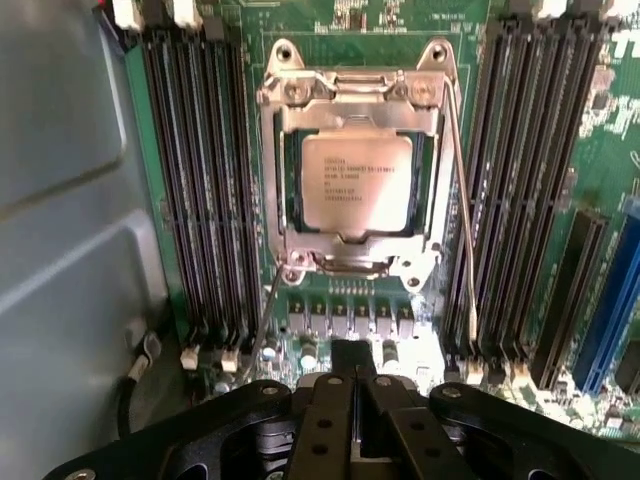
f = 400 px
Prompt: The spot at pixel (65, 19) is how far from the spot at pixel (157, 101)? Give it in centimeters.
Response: I get 3.7 centimeters.

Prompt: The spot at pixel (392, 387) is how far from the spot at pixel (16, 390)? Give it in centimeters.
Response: I get 11.1 centimeters.

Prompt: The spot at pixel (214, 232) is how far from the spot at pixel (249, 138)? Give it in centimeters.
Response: I get 4.6 centimeters.

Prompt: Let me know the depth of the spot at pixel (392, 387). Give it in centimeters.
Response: Looks like 10.8 centimeters.

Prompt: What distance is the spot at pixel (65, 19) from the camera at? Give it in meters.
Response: It's about 0.125 meters away.

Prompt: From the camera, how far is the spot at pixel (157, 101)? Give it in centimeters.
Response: It's roughly 15.3 centimeters from the lens.

